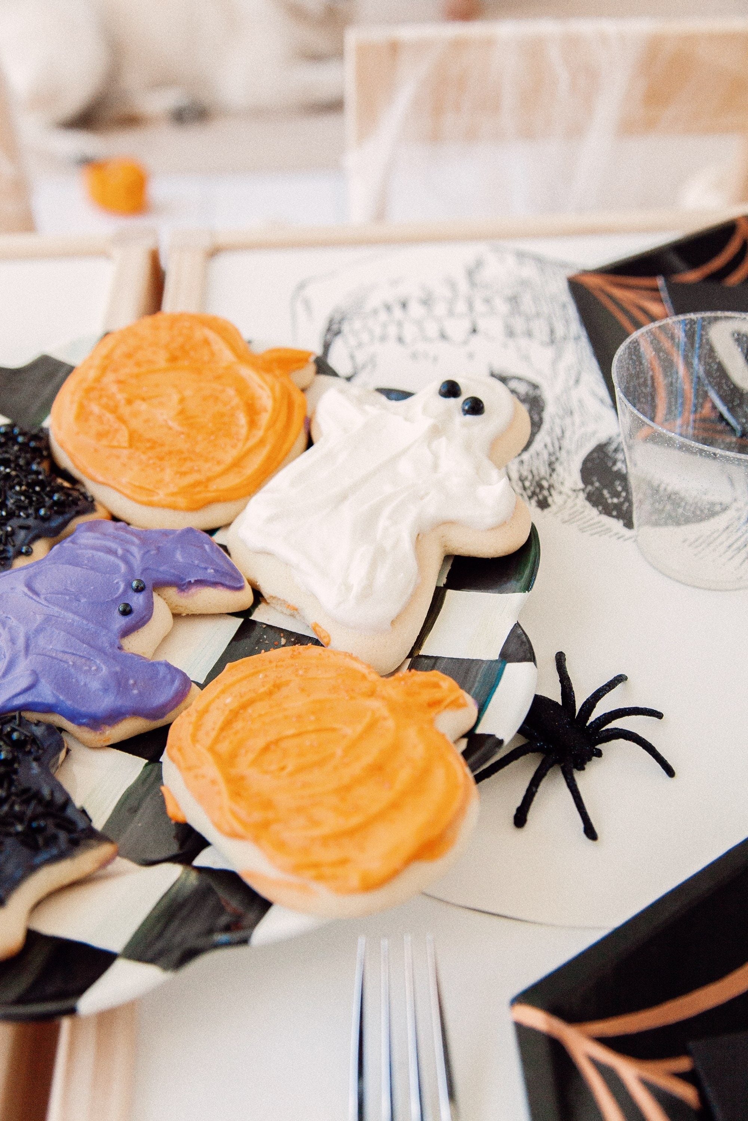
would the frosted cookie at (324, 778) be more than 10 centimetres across No
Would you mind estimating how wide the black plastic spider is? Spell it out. Five centimetres
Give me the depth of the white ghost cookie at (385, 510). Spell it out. Thirty-five centimetres
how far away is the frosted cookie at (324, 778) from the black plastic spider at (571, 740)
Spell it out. Eight centimetres
